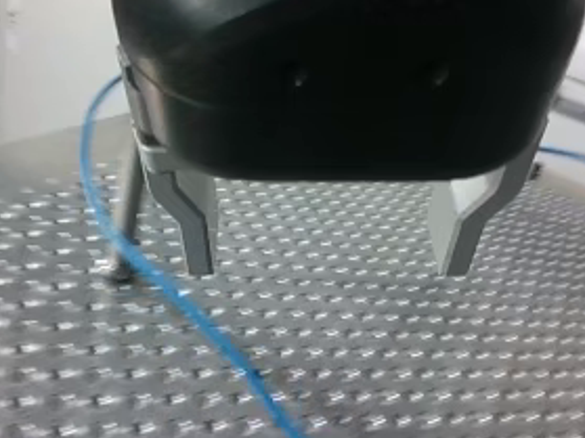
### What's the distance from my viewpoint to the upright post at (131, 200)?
I'd say 29.2 centimetres.

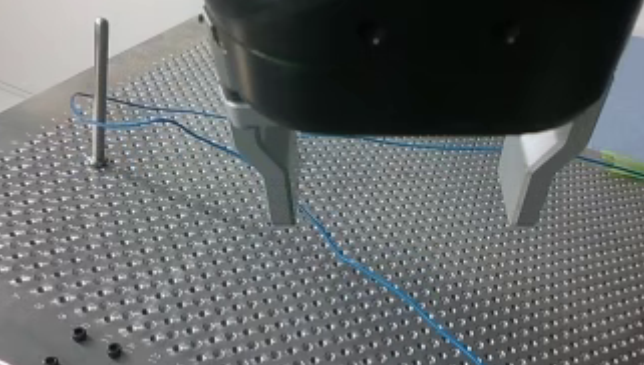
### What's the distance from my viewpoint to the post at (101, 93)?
I'd say 60.0 centimetres.

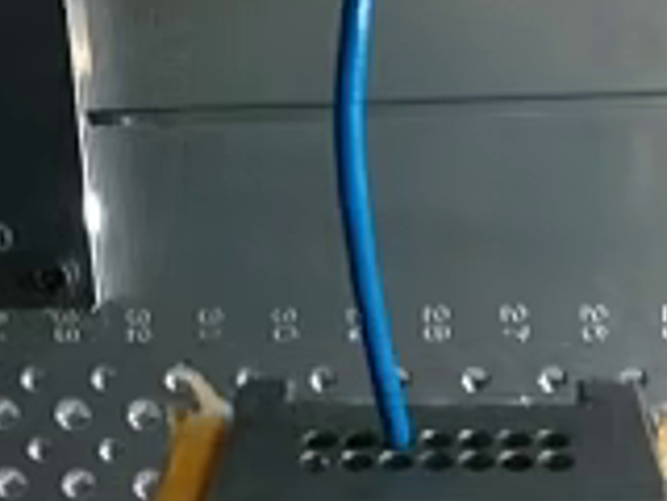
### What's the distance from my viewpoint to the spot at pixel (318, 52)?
I'd say 31.2 centimetres.

